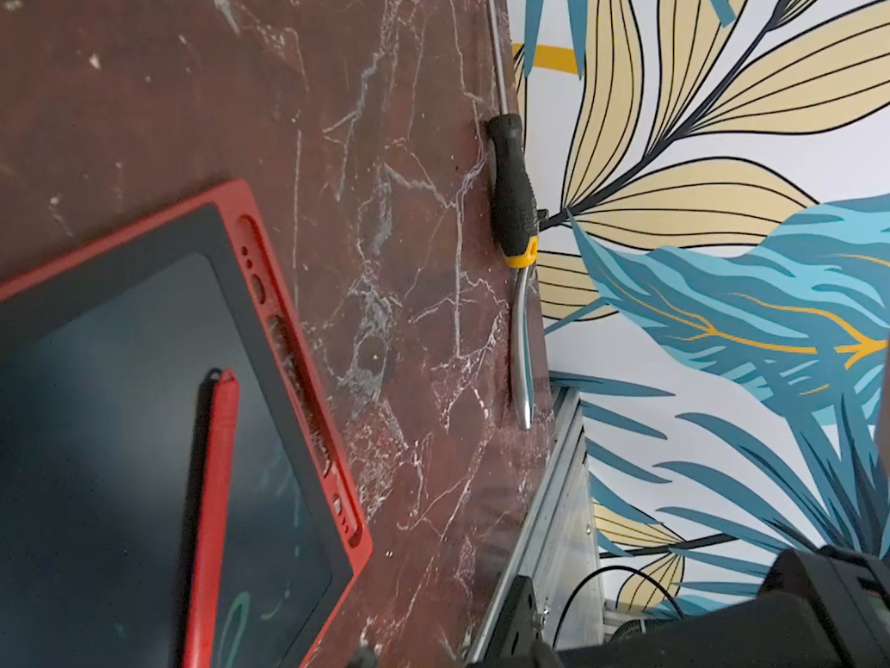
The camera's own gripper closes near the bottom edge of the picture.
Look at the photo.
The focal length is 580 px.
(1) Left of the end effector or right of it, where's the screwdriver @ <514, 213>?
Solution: For the screwdriver @ <514, 213>, it's right.
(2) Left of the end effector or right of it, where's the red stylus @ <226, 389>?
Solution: For the red stylus @ <226, 389>, it's left.
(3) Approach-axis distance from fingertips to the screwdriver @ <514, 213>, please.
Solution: 11.4 in ahead.
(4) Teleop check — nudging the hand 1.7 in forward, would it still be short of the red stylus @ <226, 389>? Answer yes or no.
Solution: Yes
